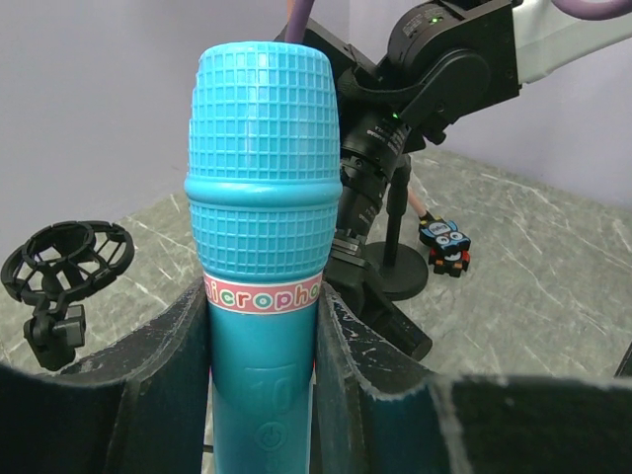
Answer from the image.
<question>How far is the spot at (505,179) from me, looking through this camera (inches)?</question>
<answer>31.9</answer>
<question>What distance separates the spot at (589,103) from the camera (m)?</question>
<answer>0.721</answer>
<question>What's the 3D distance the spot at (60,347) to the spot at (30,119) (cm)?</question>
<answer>45.4</answer>
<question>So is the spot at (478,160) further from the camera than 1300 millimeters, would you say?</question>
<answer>no</answer>
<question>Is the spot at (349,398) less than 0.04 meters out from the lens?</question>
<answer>no</answer>
